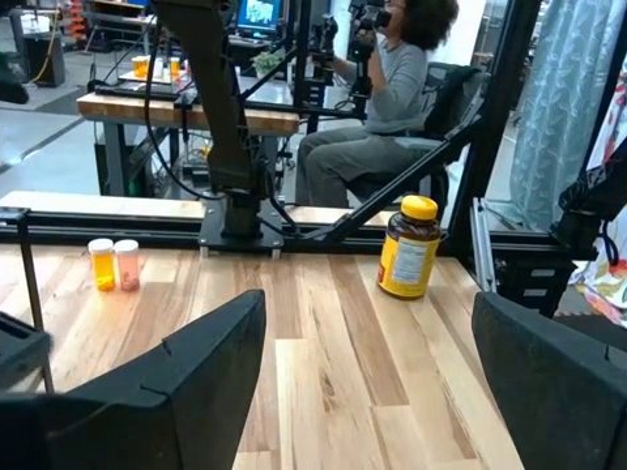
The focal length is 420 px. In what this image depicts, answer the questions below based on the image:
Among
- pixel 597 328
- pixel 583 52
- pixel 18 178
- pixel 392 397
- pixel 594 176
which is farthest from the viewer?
pixel 18 178

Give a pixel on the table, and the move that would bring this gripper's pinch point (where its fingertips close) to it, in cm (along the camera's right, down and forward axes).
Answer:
[357, 327], offset (3.8, 9.5, 41.5)

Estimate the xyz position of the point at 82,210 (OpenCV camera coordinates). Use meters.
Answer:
(-0.373, -0.039, 0.707)

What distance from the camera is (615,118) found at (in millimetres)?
2262

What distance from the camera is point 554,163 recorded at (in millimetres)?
2535

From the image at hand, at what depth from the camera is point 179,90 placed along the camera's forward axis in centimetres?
166.2

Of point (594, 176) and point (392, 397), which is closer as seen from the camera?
point (392, 397)

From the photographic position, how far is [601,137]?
2.356 meters

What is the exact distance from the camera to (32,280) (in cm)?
33.9

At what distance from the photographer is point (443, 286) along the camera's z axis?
2.051 feet

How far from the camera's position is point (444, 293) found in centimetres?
60.7

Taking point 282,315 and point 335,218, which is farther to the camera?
point 335,218

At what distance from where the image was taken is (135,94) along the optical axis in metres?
1.584

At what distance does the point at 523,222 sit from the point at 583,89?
2.809 ft

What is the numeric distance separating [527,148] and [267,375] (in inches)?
111.35

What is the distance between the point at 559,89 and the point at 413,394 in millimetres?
2675

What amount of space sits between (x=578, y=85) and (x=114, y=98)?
241.8 cm

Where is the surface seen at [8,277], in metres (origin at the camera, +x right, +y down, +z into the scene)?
(-0.382, 0.053, 0.550)
